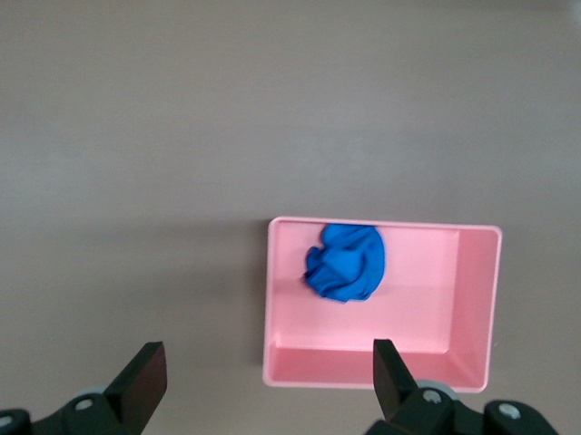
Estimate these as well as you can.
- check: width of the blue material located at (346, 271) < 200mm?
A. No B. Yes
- B.
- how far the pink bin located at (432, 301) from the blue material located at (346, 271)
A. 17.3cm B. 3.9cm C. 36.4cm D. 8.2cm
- A.
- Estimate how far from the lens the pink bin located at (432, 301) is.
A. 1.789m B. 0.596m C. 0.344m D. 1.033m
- B.
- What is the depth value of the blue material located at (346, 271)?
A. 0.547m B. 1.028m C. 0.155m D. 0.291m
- A.
